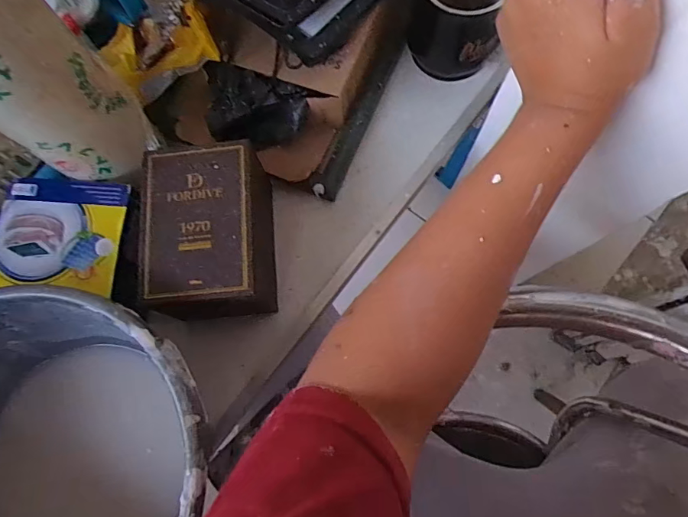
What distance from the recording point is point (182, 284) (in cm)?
32.6

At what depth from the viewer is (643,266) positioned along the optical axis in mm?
784

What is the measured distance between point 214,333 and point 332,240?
12.7 cm

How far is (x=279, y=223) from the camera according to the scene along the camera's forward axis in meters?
0.414

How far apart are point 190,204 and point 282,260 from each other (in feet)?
0.325

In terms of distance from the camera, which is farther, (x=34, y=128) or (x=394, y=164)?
(x=394, y=164)

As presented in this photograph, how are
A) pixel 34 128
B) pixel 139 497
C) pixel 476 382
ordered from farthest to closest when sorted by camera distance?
1. pixel 476 382
2. pixel 139 497
3. pixel 34 128

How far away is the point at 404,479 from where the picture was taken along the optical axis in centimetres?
23.4

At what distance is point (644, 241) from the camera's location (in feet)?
2.637

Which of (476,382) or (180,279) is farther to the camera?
(476,382)

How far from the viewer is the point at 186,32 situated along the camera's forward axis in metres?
0.373

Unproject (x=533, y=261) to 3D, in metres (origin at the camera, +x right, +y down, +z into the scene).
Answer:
(0.227, 0.003, 0.554)

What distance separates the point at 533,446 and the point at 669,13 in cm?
43.3

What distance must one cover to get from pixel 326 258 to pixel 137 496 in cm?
26.6

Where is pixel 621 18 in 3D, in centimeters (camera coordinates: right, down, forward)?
(14.0, -12.1, 23.3)

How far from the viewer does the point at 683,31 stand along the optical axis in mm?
244

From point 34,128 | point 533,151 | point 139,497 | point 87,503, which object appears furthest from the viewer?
point 139,497

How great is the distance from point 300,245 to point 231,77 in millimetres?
155

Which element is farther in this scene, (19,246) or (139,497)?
(139,497)

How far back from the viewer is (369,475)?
216 millimetres

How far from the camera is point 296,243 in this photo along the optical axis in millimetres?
409

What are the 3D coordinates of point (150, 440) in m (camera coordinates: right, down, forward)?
(-0.180, 0.169, 0.429)

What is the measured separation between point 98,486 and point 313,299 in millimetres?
221
